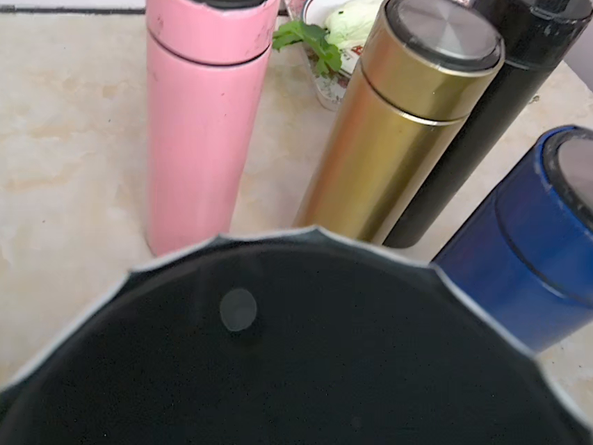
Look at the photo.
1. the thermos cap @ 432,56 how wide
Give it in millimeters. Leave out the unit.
58
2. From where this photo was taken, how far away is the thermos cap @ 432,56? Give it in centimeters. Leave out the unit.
20.7
